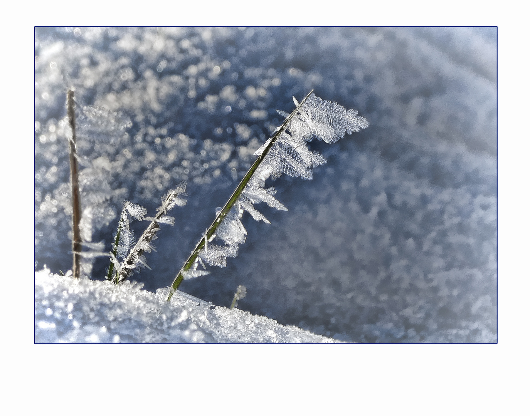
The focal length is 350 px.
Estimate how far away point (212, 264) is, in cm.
8.5
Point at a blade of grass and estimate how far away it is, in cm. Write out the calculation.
Position in the image: (231, 202)
Endpoints: (167, 299), (312, 89)
Span in pixels = sqrt((312 - 167)^2 + (299 - 89)^2) = 255 px
Physical span: about 6.0 cm
Depth = focal length * physical span / span in pixels = 350 * 6.0 / 255 = 8.2 cm
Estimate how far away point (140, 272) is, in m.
0.085
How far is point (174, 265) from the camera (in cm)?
8.6
